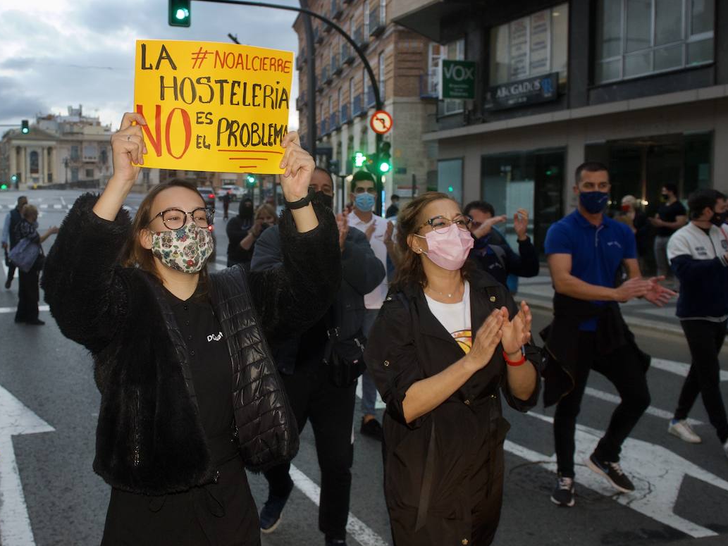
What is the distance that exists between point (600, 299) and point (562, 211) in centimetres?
1704

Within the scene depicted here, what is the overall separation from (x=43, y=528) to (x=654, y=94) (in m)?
16.6

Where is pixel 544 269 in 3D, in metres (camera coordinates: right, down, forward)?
(4.86, -0.10, 22.09)

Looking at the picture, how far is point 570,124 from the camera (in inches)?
807

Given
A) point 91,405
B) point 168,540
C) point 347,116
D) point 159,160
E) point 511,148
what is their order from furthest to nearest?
point 347,116, point 511,148, point 91,405, point 159,160, point 168,540

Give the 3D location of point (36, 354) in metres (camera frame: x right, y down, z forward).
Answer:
(-4.07, 1.02, 9.82)

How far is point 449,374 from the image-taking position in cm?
270

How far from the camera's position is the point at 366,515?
16.0 ft

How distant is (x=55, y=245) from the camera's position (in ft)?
7.60

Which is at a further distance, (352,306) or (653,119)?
(653,119)

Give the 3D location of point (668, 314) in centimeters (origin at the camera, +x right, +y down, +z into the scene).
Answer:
(496, 67, 1347)

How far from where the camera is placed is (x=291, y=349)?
4039mm

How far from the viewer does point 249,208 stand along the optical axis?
51.6ft

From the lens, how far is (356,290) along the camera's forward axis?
15.6 ft

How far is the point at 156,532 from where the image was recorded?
2.39 meters

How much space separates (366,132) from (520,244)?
31631mm

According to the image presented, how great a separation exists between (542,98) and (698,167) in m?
5.18

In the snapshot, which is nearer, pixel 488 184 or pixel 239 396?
pixel 239 396

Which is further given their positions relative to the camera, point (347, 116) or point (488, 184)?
point (347, 116)

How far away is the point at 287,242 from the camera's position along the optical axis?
2.57m

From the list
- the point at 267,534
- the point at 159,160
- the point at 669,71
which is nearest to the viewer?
the point at 159,160

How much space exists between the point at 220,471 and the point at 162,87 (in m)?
1.43

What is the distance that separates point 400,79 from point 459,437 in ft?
97.4
